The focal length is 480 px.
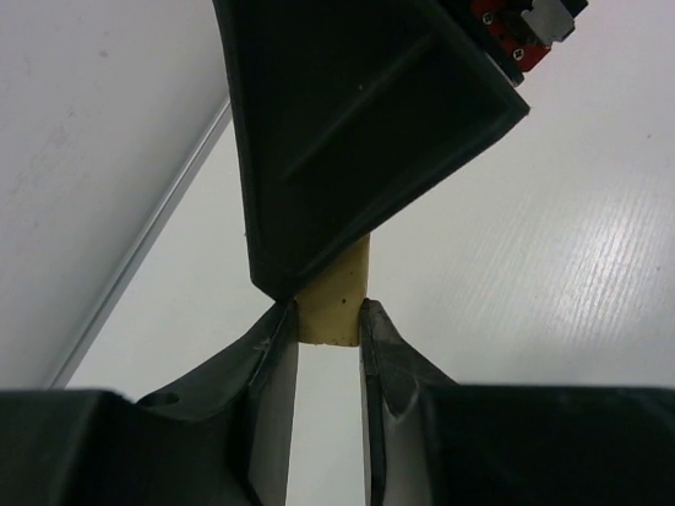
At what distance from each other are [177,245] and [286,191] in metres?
0.48

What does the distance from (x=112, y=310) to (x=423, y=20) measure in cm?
56.4

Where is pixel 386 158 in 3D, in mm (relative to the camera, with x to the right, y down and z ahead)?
(11, -20, 103)

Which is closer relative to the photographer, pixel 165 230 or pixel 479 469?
pixel 479 469

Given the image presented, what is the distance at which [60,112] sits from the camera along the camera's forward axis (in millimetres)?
520

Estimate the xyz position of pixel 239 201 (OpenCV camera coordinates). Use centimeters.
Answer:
(-11.2, -5.9, 55.0)

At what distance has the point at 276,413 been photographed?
0.355 feet

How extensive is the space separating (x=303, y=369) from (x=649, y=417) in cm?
41.0

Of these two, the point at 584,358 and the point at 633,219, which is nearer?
the point at 584,358

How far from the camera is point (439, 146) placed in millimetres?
98

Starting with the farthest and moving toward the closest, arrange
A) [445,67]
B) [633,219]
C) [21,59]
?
[21,59], [633,219], [445,67]

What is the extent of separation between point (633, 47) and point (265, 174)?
461mm

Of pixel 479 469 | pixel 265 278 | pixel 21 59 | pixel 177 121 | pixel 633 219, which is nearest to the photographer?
pixel 479 469

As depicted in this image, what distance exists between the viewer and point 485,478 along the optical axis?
0.03m

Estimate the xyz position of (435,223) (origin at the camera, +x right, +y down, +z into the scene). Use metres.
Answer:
(0.090, -0.027, 0.437)

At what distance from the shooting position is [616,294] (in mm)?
351

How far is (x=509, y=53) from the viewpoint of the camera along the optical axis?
0.09 m

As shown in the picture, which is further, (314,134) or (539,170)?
(539,170)

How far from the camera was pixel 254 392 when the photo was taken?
3.29 inches

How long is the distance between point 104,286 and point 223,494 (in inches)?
23.95

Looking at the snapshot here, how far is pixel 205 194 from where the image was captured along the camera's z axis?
0.58m

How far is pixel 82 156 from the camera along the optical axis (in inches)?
21.62

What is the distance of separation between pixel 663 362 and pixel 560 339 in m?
0.07
